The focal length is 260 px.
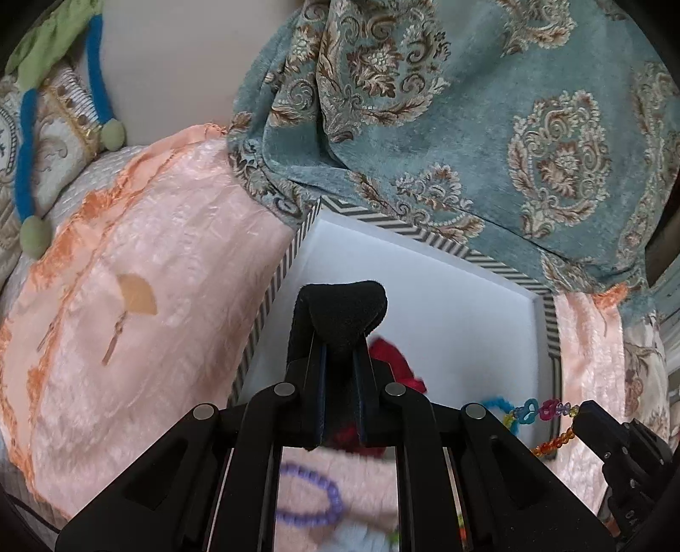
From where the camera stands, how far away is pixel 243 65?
283 millimetres

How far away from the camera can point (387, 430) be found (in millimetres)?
65

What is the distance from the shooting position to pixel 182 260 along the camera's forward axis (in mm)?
247

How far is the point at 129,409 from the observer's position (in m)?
0.14

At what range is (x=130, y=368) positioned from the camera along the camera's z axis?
0.586 ft

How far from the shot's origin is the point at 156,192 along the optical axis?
0.887ft

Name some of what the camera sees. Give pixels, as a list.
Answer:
- black cloth (344,310)

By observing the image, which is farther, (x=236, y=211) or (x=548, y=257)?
(x=548, y=257)

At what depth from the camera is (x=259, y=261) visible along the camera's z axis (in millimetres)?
251

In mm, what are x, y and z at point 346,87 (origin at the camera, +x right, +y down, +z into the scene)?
(12, -225, 249)

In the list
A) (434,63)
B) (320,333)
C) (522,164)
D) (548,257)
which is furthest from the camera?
(548,257)

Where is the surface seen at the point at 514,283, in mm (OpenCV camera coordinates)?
(231, 7, 285)

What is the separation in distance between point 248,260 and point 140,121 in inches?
18.48

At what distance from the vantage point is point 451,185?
311 mm

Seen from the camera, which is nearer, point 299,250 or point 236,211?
point 299,250

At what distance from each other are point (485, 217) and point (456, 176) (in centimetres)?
7.0

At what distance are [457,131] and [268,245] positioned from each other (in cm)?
27.3

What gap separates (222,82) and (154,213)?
247 mm
